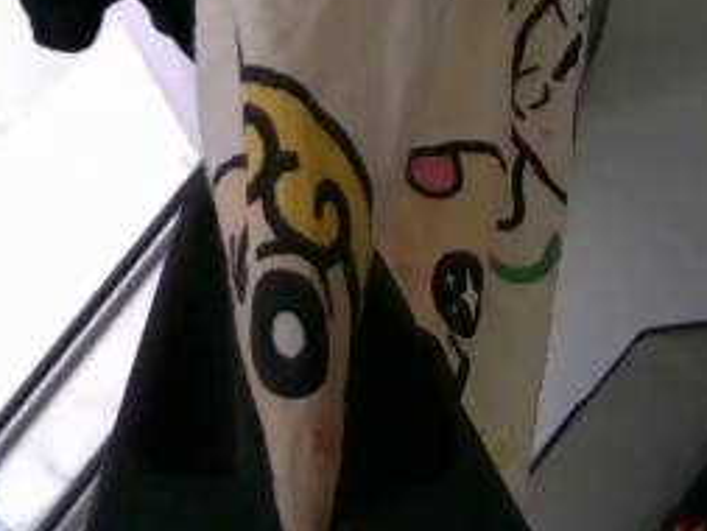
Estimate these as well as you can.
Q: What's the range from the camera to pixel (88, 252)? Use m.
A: I'd say 1.270 m.
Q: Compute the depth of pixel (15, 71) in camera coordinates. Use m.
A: That's 1.413 m.
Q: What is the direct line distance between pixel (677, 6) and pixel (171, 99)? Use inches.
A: Roughly 28.2 in.
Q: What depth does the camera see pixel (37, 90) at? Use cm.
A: The camera is 139.2 cm from pixel (37, 90).
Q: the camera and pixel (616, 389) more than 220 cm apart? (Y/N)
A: N
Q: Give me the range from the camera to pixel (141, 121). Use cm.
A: About 135.0 cm.
